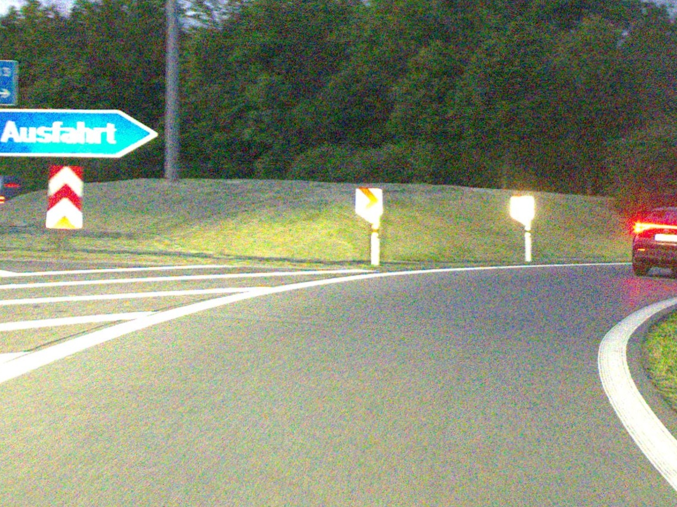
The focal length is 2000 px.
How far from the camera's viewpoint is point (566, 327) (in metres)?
24.6

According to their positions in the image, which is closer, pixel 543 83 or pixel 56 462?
pixel 56 462

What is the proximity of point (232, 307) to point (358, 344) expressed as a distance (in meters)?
4.33

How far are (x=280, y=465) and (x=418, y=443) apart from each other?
5.06 ft

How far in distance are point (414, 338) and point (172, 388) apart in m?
6.67

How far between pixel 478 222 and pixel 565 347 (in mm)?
32573

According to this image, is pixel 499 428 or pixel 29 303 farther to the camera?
pixel 29 303

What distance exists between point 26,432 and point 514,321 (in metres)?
13.8

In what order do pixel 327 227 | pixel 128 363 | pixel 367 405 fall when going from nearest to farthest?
pixel 367 405, pixel 128 363, pixel 327 227

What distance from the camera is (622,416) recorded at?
1440 centimetres

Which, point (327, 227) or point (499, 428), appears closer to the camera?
point (499, 428)

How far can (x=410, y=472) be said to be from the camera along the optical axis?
1096 centimetres

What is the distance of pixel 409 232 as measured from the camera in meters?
47.9

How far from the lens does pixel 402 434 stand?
1265 cm

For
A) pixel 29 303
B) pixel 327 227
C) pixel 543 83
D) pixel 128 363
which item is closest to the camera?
pixel 128 363

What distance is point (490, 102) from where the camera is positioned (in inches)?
2930

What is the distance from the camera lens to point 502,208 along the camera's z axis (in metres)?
58.9

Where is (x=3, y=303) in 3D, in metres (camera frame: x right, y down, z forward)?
(-3.83, 0.56, 22.83)

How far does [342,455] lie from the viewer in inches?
457

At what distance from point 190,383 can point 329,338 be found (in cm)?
506

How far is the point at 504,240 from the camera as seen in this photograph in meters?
52.7

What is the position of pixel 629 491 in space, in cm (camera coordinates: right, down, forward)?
(154, 126, 1070)

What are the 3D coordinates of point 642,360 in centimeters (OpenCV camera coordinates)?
(300, 105, 1988)
